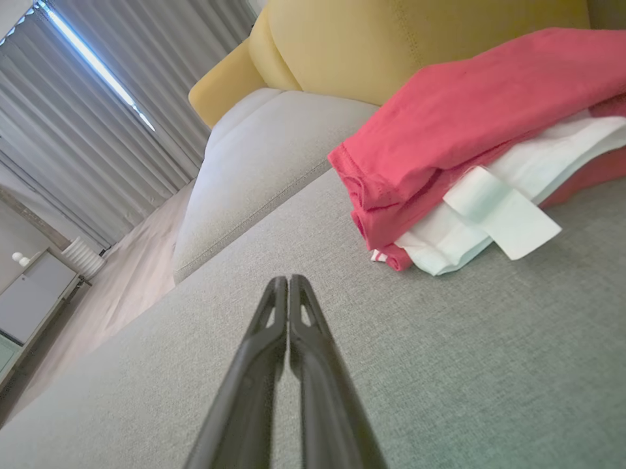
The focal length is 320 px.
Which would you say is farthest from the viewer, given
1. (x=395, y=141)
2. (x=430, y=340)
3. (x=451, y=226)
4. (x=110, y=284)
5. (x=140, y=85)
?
(x=140, y=85)

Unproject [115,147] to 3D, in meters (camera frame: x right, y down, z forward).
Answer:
(-2.108, -0.937, 3.328)

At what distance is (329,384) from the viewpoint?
6.4 centimetres

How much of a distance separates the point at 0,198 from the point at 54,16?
1.73 metres

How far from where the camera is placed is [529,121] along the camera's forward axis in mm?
185

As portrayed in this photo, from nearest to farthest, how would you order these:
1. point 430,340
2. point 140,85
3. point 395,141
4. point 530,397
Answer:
point 530,397 → point 430,340 → point 395,141 → point 140,85

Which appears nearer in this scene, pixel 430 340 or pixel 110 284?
pixel 430 340

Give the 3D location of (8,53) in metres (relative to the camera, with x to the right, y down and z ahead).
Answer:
(-2.851, -1.722, 2.790)

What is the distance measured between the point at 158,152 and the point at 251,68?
1.57m

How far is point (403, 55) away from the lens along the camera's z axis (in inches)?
21.24

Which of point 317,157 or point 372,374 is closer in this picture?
point 372,374

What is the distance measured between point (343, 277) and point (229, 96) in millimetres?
2716

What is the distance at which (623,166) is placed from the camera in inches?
6.97

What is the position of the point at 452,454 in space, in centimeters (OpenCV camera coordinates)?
(5.7, 9.0, 12.7)

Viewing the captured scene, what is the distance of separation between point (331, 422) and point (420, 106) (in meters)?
0.23

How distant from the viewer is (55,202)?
3.39m

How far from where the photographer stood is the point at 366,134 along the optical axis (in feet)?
0.86

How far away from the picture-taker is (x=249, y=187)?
64.7 cm

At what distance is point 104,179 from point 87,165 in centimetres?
21.4

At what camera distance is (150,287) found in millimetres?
1720

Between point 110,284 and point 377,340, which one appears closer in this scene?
point 377,340

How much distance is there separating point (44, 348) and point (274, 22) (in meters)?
2.61

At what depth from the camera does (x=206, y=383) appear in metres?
0.23
